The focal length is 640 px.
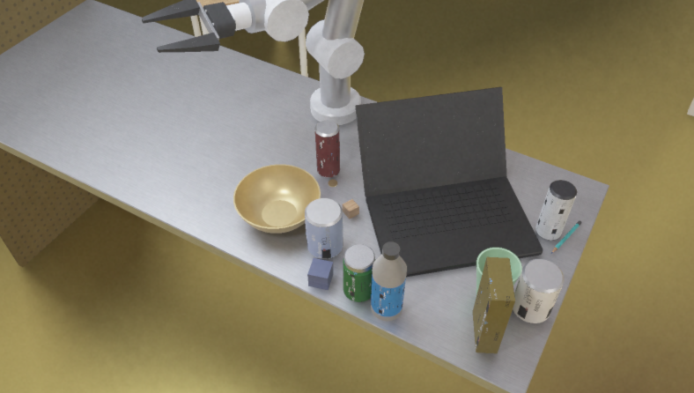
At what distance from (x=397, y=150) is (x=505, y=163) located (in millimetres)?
252

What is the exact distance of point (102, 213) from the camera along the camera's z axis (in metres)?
2.306

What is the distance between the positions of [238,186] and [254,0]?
1.251ft

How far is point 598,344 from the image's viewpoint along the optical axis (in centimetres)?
194.7

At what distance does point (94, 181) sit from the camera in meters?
1.456

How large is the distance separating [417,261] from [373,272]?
185 millimetres

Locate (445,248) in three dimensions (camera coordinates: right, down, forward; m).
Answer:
(0.200, 0.107, 1.308)

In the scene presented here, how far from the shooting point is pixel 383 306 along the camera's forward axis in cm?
117.3

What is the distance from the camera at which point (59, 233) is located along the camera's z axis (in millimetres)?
2240

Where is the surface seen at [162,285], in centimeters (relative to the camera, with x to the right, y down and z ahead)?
(-60.1, 28.9, 209.9)

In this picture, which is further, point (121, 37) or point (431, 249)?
point (121, 37)

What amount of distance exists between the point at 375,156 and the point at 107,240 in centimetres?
124.2

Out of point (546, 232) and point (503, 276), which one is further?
point (546, 232)

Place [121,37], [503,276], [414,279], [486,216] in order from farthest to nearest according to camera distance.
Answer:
[121,37]
[486,216]
[414,279]
[503,276]

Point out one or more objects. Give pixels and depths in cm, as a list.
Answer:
- block [321,274]: 123.2 cm
- can [556,209]: 126.3 cm

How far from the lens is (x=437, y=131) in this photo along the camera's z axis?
1.397 meters

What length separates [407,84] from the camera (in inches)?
110.20

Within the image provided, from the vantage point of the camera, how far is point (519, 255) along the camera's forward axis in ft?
4.254
